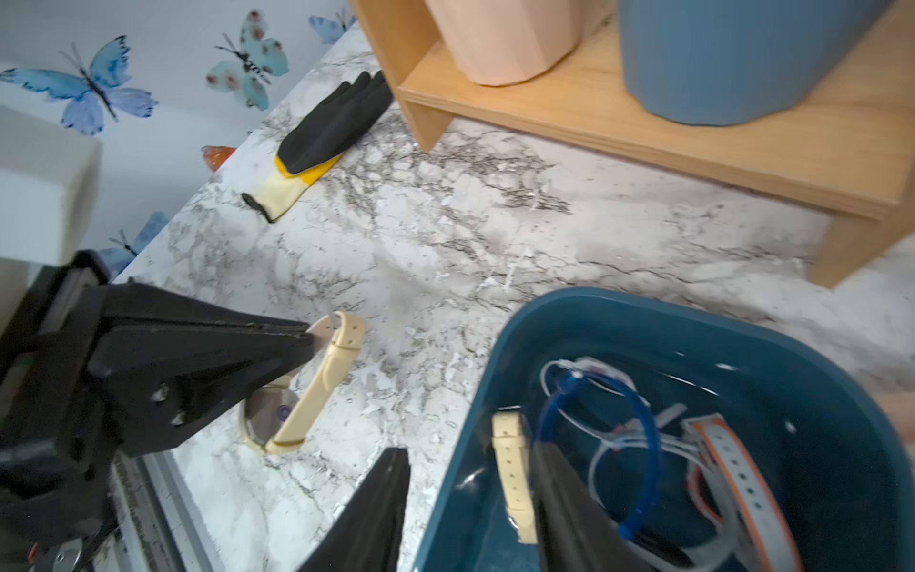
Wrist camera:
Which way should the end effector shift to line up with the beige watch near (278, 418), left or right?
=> left
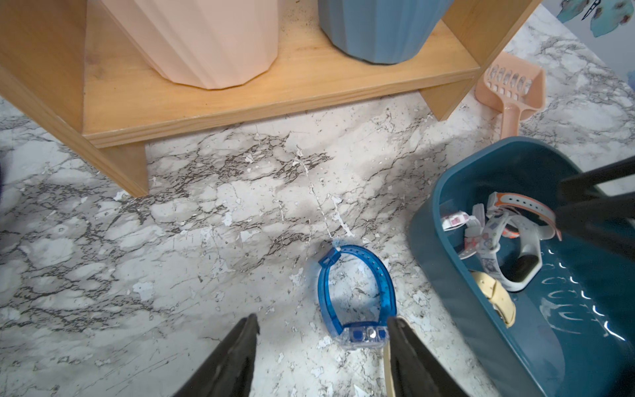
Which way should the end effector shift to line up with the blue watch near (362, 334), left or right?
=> right
